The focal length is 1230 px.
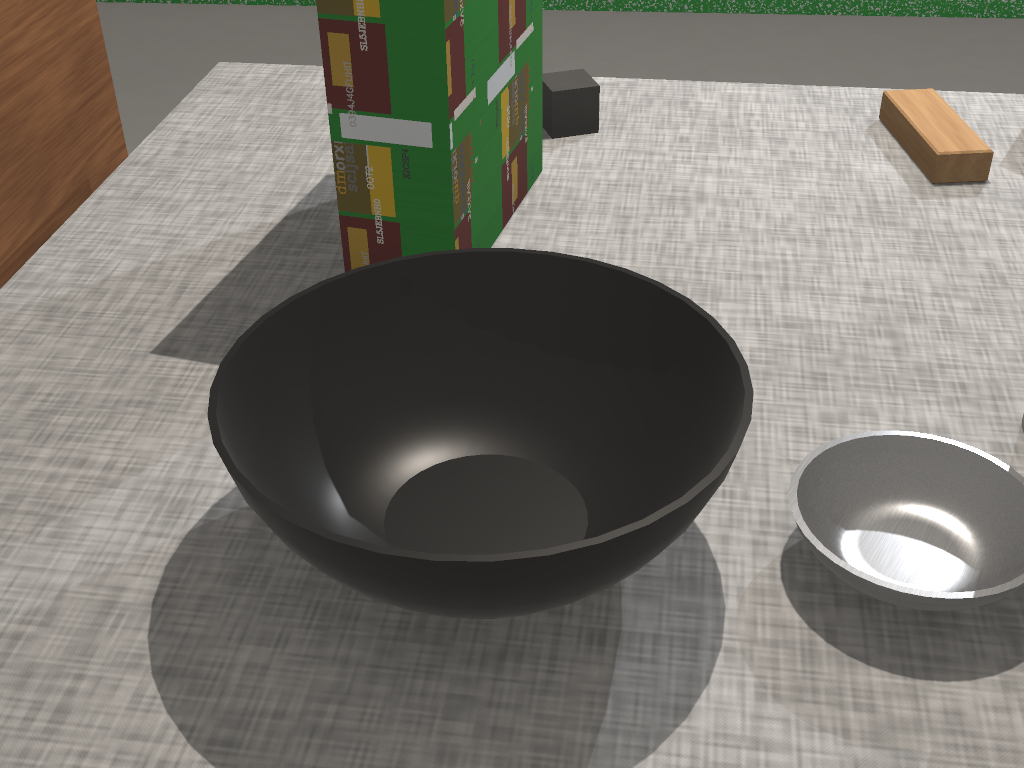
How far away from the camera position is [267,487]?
0.45 meters

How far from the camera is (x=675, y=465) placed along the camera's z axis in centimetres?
47.3

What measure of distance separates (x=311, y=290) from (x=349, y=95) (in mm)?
130

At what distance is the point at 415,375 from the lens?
1.726ft

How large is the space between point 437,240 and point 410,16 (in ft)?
0.37

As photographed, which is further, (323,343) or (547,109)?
(547,109)

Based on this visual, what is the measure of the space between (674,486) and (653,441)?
3.1cm

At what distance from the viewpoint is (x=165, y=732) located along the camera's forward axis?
40.5cm

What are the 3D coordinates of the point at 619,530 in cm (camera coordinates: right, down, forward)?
(3.3, 4.5, 37.7)

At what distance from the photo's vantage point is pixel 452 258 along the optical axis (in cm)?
52.3

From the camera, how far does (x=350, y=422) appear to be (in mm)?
507

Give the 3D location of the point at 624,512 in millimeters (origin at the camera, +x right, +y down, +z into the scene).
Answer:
(44, 50, 478)

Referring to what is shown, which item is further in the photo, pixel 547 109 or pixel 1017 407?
pixel 547 109

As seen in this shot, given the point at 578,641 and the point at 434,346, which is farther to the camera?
the point at 434,346

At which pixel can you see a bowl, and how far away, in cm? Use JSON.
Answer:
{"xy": [913, 518], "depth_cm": 48.0}

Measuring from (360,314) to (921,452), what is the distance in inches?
9.21

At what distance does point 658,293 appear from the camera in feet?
1.63

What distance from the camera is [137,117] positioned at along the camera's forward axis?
9.976ft
